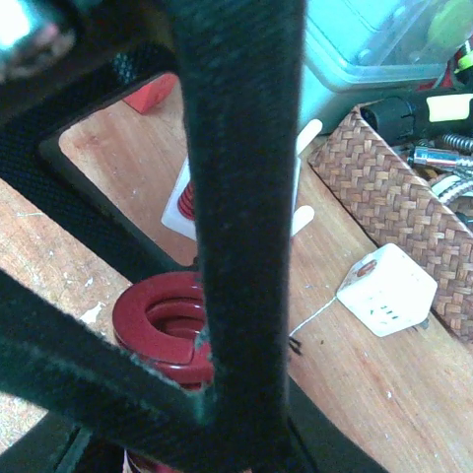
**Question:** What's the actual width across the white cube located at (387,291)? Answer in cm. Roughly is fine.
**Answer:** Roughly 8 cm.

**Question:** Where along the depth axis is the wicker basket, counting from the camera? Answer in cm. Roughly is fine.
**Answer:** 39 cm or so.

